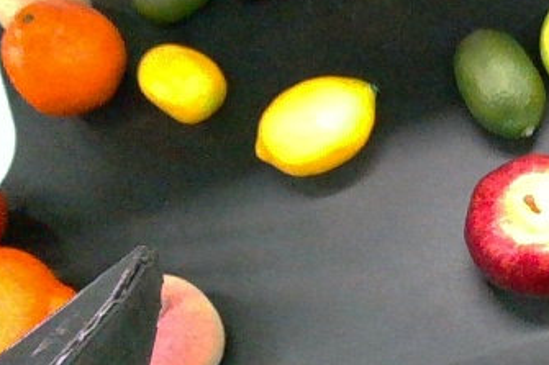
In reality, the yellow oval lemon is eight centimetres wide.
